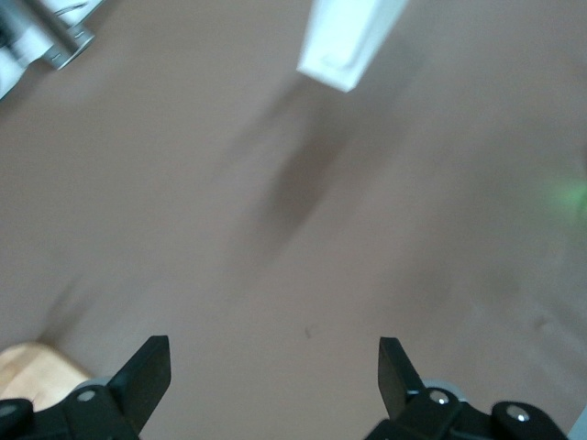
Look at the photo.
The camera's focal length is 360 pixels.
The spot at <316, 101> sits 680 mm from the camera.
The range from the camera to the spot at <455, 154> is 698 mm.
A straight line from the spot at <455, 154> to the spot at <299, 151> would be 309 mm long.
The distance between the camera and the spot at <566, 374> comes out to 684 mm.
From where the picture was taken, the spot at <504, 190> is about 701 mm away.
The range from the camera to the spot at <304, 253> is 653 mm.
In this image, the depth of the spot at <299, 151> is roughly 668 mm.
